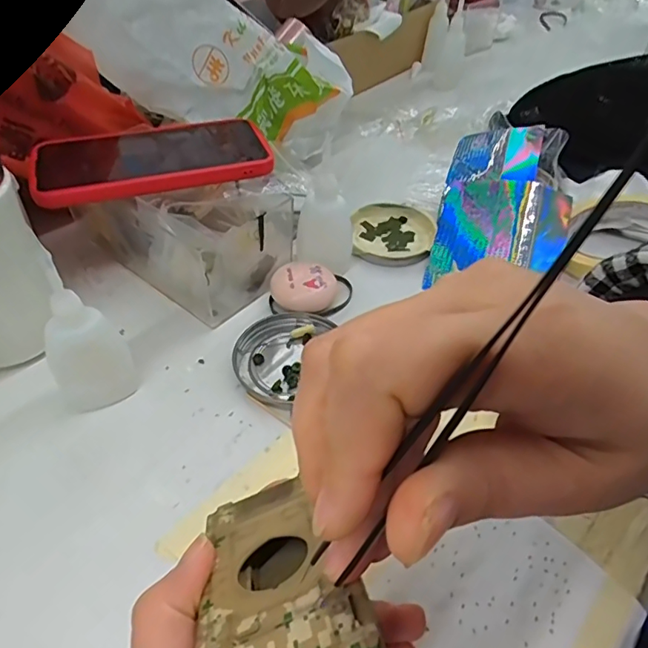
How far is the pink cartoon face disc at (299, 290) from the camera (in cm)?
39.1
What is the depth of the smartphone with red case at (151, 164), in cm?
39.7
